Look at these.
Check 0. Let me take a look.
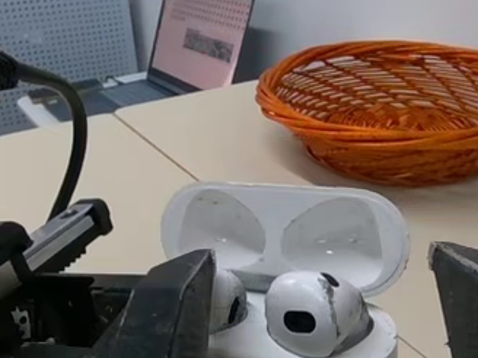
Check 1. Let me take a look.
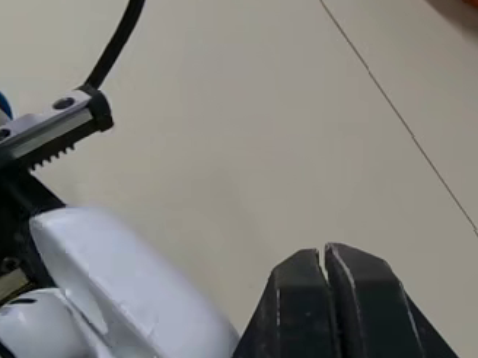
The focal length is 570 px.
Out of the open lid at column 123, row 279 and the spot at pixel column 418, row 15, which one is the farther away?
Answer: the spot at pixel column 418, row 15
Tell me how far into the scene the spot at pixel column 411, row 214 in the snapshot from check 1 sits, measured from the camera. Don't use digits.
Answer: thirty-two centimetres
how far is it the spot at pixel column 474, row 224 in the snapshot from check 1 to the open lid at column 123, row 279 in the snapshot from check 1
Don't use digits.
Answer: twenty-seven centimetres
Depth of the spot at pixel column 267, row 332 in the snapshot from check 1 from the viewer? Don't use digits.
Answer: seven centimetres
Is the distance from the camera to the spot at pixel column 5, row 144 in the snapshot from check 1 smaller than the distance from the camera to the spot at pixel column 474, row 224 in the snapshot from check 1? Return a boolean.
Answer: true
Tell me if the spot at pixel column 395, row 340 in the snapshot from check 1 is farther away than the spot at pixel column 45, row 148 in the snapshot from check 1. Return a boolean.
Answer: false
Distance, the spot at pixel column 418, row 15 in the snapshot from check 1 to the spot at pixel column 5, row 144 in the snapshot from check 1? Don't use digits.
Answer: thirty-eight centimetres
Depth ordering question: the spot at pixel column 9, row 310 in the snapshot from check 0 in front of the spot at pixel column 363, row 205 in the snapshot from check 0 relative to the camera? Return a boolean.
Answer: false
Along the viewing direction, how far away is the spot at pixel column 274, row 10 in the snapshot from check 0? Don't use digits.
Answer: one hundred seven centimetres
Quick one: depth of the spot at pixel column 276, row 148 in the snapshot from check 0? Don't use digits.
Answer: sixty-one centimetres
